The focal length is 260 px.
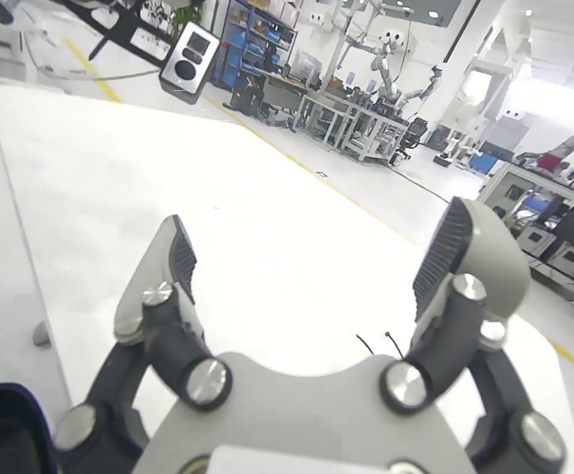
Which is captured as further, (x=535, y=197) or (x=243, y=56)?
(x=243, y=56)

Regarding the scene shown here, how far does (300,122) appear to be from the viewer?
4.14 m

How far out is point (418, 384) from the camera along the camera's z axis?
0.184ft

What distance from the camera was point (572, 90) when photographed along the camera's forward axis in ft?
14.47

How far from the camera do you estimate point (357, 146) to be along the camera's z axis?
4.01 m

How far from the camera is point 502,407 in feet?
0.21

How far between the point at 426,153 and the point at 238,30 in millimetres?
4797

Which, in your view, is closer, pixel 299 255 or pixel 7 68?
pixel 299 255

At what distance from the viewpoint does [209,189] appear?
0.48 meters

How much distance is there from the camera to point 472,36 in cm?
461.9

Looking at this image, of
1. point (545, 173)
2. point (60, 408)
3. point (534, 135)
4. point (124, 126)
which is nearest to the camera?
point (60, 408)

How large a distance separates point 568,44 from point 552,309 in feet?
18.77

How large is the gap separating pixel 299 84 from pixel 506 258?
4.37 metres

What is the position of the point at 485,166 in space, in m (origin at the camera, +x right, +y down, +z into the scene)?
(4.421, -1.565, 5.246)

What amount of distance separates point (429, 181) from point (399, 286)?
499.4cm

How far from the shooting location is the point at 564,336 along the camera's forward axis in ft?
6.45

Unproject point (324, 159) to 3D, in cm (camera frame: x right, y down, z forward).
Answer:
(51.5, -107.9, 341.2)
